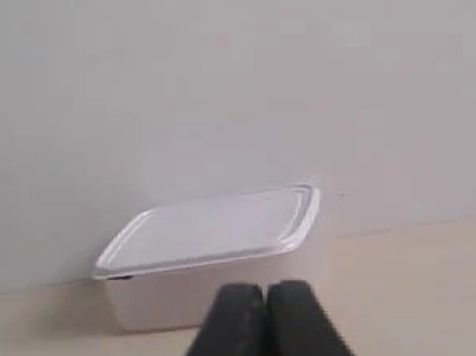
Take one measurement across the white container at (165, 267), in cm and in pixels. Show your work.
Actual size ≈ 18.7 cm
Edge pixels: (102, 281), (315, 238)
Size in the image = √((315 − 102)² + (281 − 238)²) = 217 px
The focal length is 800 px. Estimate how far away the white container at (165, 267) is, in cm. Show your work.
Depth = focal length × actual size ÷ size in the image = 800 × 18.7 ÷ 217 = 68.9 cm
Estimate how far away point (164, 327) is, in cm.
69.1
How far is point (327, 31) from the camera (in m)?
0.713
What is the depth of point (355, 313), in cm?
62.8
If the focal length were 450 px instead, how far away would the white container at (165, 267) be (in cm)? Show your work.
Depth = focal length × actual size ÷ size in the image = 450 × 18.7 ÷ 217 = 38.8 cm
